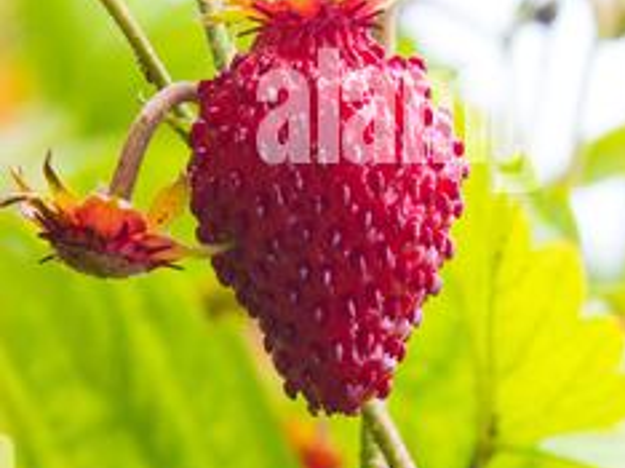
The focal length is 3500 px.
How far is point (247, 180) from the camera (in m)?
0.147
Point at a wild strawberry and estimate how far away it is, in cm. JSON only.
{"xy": [324, 191], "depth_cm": 14.8}
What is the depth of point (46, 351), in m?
0.210
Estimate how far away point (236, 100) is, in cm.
14.7
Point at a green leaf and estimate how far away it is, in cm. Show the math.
Pixel: (519, 335)
Edge pixels: (468, 185), (570, 431)
Apparent size = sqrt((570 - 468)^2 + (431 - 185)^2) = 266 px
Actual size ≈ 1.4 cm
Depth = focal length * actual size / apparent size = 3500 * 1.4 / 266 = 18.4 cm
